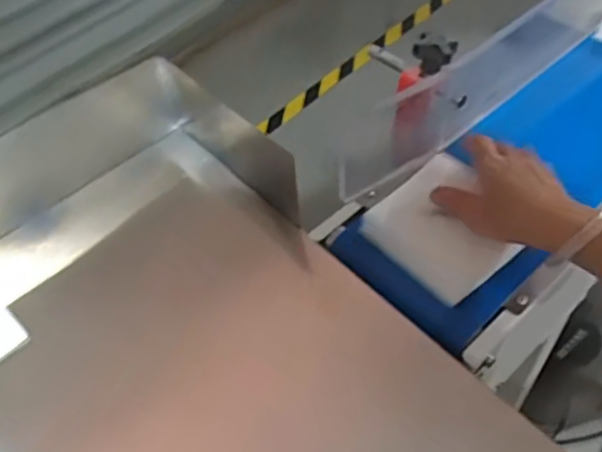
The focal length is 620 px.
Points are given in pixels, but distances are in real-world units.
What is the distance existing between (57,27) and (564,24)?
6.452 feet

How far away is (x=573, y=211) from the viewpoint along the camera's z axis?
0.47 metres

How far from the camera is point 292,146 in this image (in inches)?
78.74

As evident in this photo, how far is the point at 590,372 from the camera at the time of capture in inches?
47.07

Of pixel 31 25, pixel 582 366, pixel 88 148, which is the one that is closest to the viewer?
pixel 88 148

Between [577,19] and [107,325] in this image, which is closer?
[107,325]

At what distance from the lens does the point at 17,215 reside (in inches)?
24.96

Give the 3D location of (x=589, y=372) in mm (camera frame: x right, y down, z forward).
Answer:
(554, 281, 1194)

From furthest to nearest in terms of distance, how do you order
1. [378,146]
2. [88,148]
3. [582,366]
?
[378,146] > [582,366] > [88,148]

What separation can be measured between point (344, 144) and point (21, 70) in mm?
1237

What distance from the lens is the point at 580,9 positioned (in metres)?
0.76

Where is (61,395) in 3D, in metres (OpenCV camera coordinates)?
(-0.260, 0.184, 0.675)

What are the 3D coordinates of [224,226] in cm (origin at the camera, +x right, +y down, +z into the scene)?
(-8.0, 0.1, 64.9)

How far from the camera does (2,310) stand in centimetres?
55.5

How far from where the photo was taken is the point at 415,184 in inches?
23.38

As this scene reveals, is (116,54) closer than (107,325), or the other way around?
(107,325)

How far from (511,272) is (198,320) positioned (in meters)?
0.34

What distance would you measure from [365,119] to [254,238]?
1.36m

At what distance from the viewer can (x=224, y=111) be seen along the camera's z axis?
1.905ft

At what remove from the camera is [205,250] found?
2.143 ft

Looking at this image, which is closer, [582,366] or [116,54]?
[582,366]

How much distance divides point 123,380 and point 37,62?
1.96 meters

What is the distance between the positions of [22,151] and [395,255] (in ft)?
1.22
